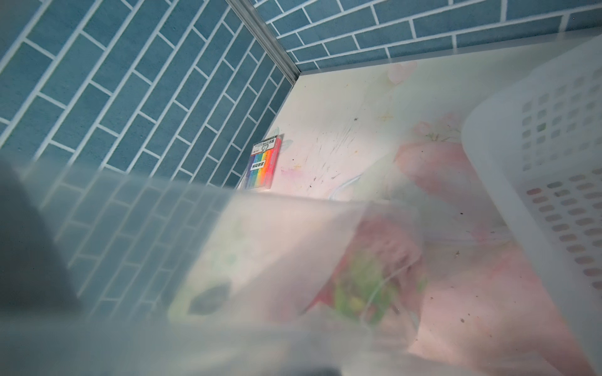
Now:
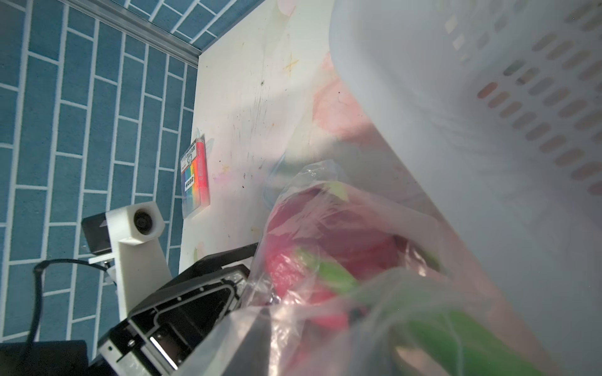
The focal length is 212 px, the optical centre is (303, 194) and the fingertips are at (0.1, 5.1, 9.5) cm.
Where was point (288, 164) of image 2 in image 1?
[361, 184]
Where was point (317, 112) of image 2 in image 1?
[399, 157]
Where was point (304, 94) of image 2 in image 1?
[391, 141]
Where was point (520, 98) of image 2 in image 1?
[554, 204]
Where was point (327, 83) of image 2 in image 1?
[414, 141]
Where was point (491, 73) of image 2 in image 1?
[539, 182]
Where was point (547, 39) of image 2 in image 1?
[579, 177]
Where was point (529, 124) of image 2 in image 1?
[556, 221]
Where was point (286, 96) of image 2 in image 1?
[374, 136]
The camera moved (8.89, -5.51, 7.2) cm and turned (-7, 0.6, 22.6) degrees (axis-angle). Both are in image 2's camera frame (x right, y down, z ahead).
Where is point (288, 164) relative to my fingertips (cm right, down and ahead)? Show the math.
In image 1: (361, 184)
Lens distortion: small
With the camera's turn undone = (361, 184) rotated by (7, -0.6, -22.6) degrees = (346, 137)
Parallax in x = 346 - 288 = 58 px
Pixels from centre = 346 - 303 = 43 px
Depth = (focal length × move right - pixels from centre × move ahead) / parallax = (212 × 8.89 - 43 × 7.2) / 58 = (1884.68 - 309.6) / 58 = 1575.08 / 58 = 27.2 cm
Right of the camera = (x - centre x) × depth / focal length = (288 - 303) × 27.2 / 212 = -1.9 cm
Down from the camera = (y - centre y) × depth / focal length = (164 - 194) × 27.2 / 212 = -3.8 cm
Offset = (right, down, depth) - fingertips = (-1.9, -3.8, 27.2) - (0.1, 5.1, 9.5) = (-2.0, -8.9, 17.7) cm
Would closing now pinch that exact spot? no
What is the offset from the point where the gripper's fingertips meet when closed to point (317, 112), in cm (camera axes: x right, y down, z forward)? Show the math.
In image 1: (399, 157)
Lens distortion: small
With the camera's turn undone = (399, 157) rotated by (7, -0.6, -22.6) degrees = (373, 95)
Parallax in x = 373 - 317 = 56 px
Pixels from centre = 373 - 303 = 70 px
Depth = (focal length × move right - pixels from centre × move ahead) / parallax = (212 × 8.89 - 70 × 7.2) / 56 = (1884.68 - 504) / 56 = 1380.68 / 56 = 24.7 cm
Right of the camera ≈ 1.6 cm
Down from the camera ≈ -9.0 cm
Offset = (right, down, depth) - fingertips = (1.6, -9.0, 24.7) - (0.1, 5.1, 9.5) = (1.5, -14.1, 15.2) cm
Would closing now pinch that exact spot? no
